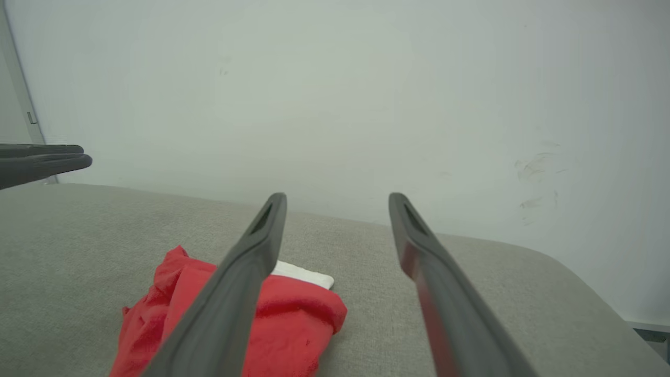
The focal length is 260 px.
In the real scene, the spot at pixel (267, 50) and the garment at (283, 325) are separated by 22 inches, point to point.
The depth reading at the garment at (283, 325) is 7 inches.
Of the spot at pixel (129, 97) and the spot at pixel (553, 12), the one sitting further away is the spot at pixel (129, 97).
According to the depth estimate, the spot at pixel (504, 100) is 21 inches from the camera.
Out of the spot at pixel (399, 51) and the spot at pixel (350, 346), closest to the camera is the spot at pixel (350, 346).
